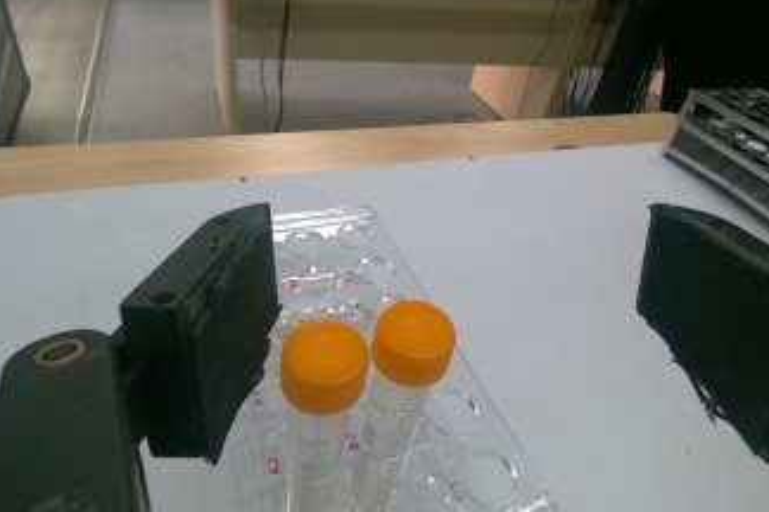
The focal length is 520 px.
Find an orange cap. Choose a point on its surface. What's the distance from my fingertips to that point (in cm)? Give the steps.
Where the fingertips would meet: at (450, 236), depth ≈ 11.2 cm
Orange cap: at (323, 354), depth ≈ 12.1 cm
Ahead = object depth - fingertip depth = 12.1 - 11.2 = 0.9 cm
Right of the fingertips ≈ -2.9 cm
Down from the fingertips ≈ 2.8 cm
Total distance = √(ahead² + right² + down²) = √(0.9² + (-2.9)² + 2.8²) = 4.1 cm
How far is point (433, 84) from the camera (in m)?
2.391
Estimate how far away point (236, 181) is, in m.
0.380
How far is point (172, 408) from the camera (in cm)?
6.6
